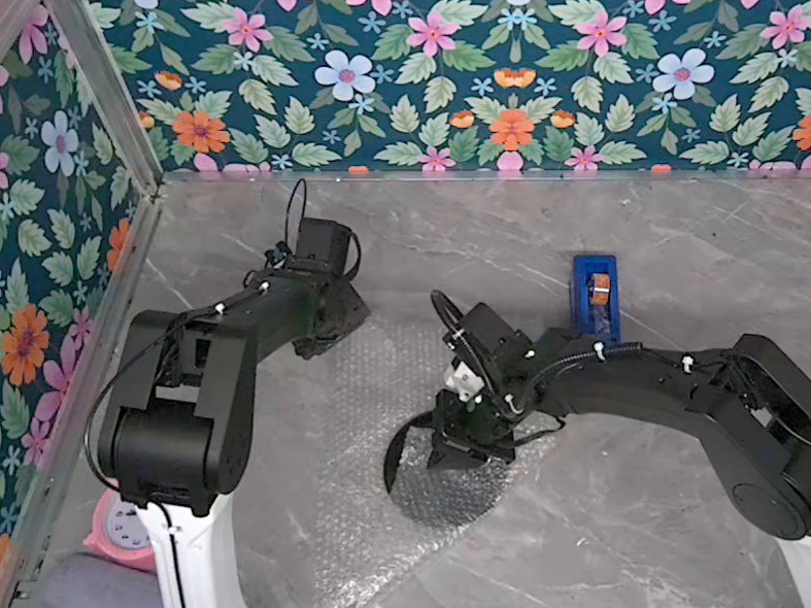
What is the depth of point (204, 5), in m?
1.026
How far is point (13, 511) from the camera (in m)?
0.925
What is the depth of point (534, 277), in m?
1.107
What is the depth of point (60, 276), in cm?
103.1
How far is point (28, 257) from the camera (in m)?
0.963
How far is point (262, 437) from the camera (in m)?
0.941
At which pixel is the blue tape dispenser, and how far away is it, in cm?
(596, 276), 101.6 cm
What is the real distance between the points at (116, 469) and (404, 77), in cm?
73.1
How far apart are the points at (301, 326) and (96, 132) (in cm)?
60.8
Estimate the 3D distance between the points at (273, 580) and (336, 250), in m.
0.373
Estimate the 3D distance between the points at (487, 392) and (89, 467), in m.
0.511
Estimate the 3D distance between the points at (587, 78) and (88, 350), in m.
0.826
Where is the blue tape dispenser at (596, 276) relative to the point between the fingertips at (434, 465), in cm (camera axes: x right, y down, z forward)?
21.3, -22.5, 9.8
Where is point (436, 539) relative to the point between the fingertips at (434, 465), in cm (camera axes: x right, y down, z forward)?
0.6, 6.0, -7.8
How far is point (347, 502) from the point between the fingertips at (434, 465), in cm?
11.0
